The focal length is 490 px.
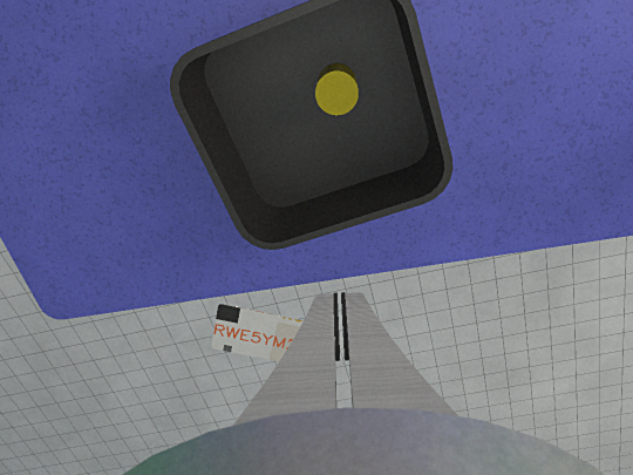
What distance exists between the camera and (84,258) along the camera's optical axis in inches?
16.78

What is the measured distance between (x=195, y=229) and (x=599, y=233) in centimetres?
33.5

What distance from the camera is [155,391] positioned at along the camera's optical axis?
19.64 inches

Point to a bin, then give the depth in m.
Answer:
(303, 148), 0.370 m

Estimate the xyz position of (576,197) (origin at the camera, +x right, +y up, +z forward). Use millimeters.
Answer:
(206, 32, 382)

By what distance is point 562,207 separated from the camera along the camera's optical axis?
386 millimetres

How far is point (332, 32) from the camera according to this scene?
1.090ft

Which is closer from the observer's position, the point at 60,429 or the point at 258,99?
the point at 258,99

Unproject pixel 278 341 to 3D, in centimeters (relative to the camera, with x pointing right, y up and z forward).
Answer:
(-3.6, -9.9, 46.3)

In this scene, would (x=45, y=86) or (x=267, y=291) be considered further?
(x=267, y=291)

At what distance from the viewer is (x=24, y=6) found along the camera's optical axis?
0.337m

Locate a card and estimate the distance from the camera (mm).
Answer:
(253, 332), 459 mm

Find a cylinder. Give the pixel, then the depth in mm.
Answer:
[337, 89], 314 mm

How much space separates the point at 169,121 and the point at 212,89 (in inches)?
1.70

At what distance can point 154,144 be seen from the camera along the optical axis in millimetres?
377

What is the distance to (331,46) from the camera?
1.104 feet

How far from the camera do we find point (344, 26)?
33.0 centimetres

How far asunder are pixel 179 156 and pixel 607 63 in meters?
0.317

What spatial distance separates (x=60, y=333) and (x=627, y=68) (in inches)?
20.65

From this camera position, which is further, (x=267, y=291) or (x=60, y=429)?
(x=60, y=429)
